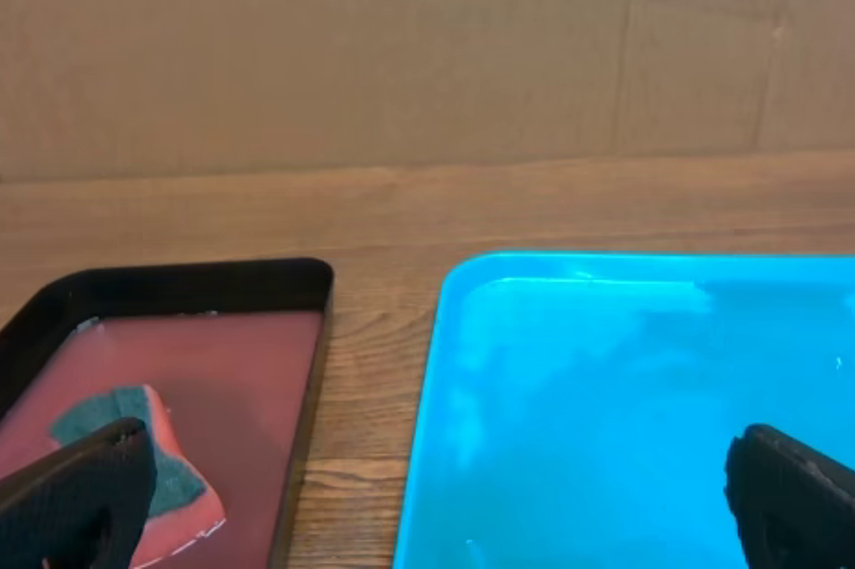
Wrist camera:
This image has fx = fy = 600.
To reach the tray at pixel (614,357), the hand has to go right.
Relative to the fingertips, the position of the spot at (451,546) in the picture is lower.
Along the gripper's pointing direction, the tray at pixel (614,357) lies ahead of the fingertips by 8 in.
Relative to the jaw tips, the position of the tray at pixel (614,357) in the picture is higher.
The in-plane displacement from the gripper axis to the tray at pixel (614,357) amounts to 4 in right and 6 in down.
